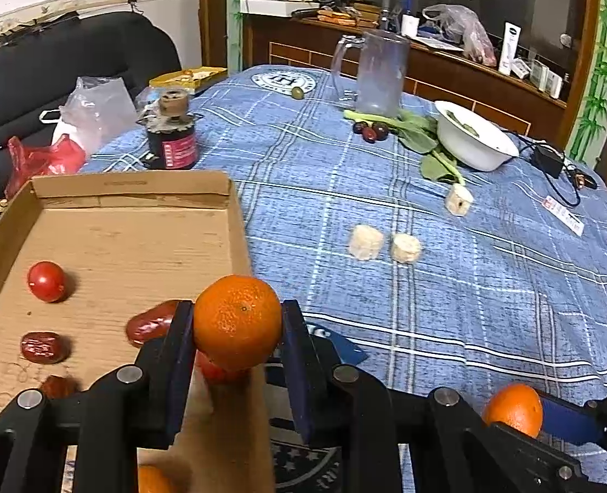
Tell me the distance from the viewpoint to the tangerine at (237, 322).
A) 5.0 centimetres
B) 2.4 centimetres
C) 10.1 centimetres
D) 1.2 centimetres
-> C
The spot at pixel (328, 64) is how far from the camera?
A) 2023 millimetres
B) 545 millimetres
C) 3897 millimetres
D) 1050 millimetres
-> D
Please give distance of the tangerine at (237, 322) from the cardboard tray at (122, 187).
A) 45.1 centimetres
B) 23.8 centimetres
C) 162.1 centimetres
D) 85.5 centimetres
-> B
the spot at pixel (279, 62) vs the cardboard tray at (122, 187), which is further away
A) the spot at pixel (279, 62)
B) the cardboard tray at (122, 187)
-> A
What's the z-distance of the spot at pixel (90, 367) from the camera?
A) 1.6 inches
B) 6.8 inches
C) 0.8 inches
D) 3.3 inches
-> B
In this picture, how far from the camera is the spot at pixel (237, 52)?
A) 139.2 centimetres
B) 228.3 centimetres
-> A
